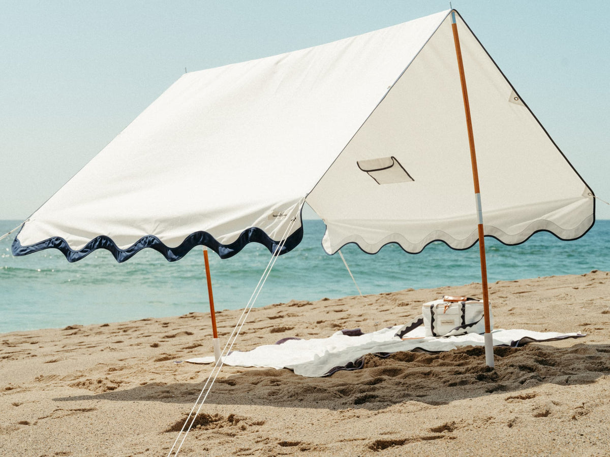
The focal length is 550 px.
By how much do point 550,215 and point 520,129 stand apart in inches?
30.1

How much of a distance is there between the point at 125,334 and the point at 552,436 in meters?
5.15

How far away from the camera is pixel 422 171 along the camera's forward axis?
421 cm

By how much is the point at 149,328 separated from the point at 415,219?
3627 mm

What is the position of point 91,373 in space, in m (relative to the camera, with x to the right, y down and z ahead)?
(-1.58, 1.07, 4.05)

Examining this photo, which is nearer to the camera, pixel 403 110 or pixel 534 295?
pixel 403 110

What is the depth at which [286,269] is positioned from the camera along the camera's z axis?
15688 mm

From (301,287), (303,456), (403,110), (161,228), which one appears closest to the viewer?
(303,456)

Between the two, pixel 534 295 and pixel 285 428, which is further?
pixel 534 295

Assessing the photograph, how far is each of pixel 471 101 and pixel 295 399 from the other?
218cm

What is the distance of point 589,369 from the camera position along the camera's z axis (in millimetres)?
2895

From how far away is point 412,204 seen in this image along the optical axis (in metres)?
4.54

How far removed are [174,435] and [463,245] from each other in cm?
279

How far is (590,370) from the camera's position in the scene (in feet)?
9.43

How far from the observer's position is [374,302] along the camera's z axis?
732cm

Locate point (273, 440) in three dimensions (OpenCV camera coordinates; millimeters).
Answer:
(-132, 896, 2311)

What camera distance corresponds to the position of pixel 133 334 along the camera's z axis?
612 centimetres

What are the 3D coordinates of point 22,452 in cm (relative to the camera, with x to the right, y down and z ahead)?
(-124, 98, 240)

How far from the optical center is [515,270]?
15711mm

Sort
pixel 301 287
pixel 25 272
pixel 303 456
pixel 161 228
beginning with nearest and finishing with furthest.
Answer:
pixel 303 456 < pixel 161 228 < pixel 301 287 < pixel 25 272

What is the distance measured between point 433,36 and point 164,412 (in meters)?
2.50

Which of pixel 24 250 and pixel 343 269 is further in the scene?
pixel 343 269

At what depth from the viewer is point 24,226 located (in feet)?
10.7
